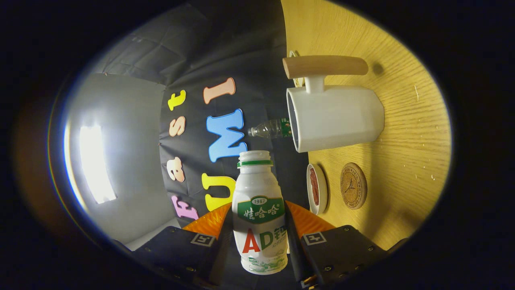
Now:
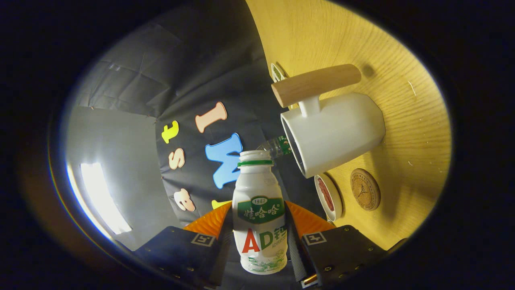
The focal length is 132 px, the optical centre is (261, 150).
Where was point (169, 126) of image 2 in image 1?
[176, 95]
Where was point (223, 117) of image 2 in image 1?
[231, 91]
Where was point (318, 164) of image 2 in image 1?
[312, 138]
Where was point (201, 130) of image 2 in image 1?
[206, 102]
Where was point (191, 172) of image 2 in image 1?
[188, 141]
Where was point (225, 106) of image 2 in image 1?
[235, 82]
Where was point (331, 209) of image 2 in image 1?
[316, 203]
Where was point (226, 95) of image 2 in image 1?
[238, 73]
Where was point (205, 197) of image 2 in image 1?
[196, 169]
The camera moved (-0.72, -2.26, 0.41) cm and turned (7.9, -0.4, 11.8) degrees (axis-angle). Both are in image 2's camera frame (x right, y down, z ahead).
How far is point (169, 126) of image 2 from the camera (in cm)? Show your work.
Same point in image 1: (176, 95)
Lens distortion: too large to triangulate
Depth by eye ≈ 100.4 cm
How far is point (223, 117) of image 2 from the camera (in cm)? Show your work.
Same point in image 1: (231, 91)
Lens distortion: too large to triangulate
Depth by eye ≈ 87.8 cm
